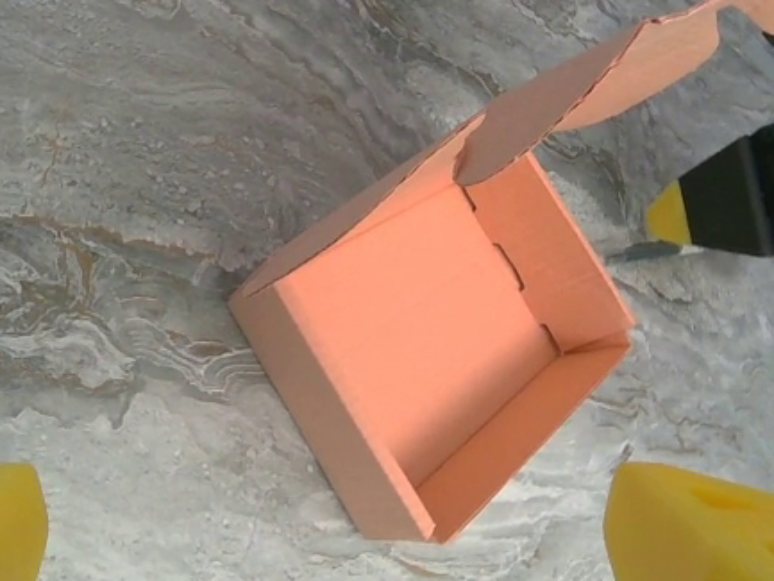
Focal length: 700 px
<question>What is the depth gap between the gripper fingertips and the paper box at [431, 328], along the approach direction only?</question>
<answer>~7.6 inches.</answer>
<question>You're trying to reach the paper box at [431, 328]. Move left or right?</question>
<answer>Right.</answer>
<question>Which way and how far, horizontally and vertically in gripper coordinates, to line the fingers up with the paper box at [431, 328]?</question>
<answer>Right by 1.9 inches / down by 3.8 inches.</answer>
